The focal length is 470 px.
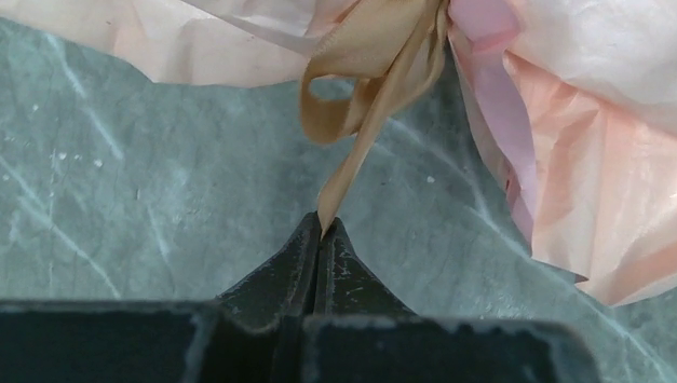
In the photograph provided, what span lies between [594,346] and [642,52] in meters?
0.128

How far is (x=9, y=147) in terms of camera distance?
7.73 inches

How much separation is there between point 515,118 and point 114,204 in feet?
0.528

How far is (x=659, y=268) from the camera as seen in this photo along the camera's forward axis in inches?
5.11

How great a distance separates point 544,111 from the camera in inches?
5.04

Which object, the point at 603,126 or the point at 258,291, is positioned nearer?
the point at 258,291

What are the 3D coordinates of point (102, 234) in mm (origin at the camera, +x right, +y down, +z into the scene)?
(-100, 18, 199)

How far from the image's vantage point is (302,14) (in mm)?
128

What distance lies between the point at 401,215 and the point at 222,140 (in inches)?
3.06

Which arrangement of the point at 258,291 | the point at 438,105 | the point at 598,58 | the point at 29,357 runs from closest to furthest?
the point at 29,357 → the point at 258,291 → the point at 598,58 → the point at 438,105

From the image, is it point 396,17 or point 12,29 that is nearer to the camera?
point 396,17

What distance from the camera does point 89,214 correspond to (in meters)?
0.198

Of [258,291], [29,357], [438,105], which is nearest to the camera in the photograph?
[29,357]

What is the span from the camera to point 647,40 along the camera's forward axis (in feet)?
0.358

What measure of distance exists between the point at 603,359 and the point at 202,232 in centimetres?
17.2

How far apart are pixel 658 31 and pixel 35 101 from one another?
21.9 cm

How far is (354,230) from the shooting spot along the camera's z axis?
0.190 metres

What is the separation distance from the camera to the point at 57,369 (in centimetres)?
3.2

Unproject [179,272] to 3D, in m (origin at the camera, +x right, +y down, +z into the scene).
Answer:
(-0.067, 0.034, 0.199)

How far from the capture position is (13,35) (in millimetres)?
188

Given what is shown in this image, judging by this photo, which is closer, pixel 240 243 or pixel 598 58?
pixel 598 58

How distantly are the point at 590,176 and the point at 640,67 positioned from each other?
3.2 cm

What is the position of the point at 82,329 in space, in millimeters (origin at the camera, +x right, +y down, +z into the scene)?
(-18, 10, 34)
